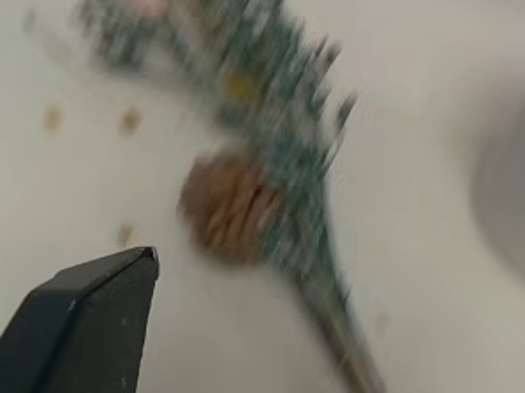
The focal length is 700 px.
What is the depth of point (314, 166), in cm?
23.6
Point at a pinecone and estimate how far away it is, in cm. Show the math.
Position in the image: (228, 203)
Opposite edges: (211, 253), (247, 153)
Span in pixels = √((247 - 211)² + (253 - 153)²) = 106 px
Real span ≈ 3.5 cm
Depth = focal length · real span / span in pixels = 700 · 3.5 / 106 = 23.1 cm
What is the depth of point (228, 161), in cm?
23.7
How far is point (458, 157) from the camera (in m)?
0.30
